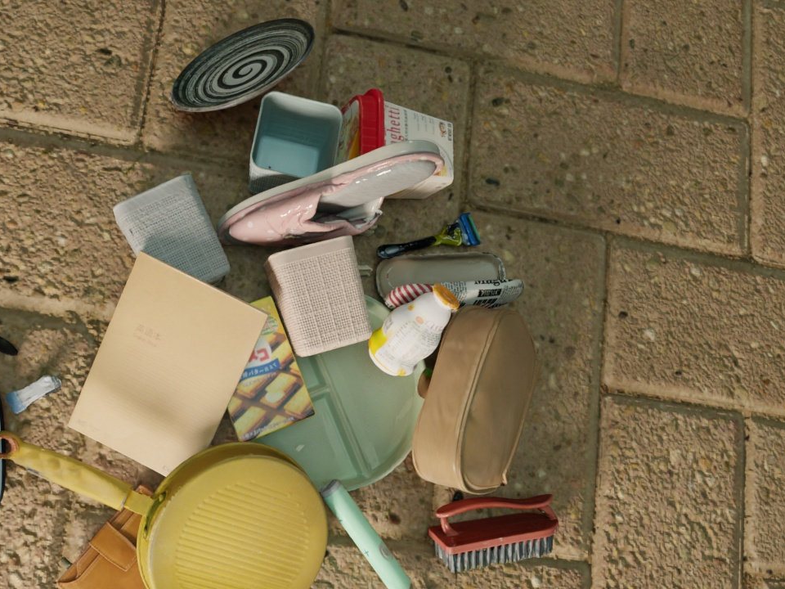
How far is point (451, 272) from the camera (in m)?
0.832
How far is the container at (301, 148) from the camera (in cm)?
84.7
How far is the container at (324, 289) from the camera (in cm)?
80.8
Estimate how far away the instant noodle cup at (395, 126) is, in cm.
87.4
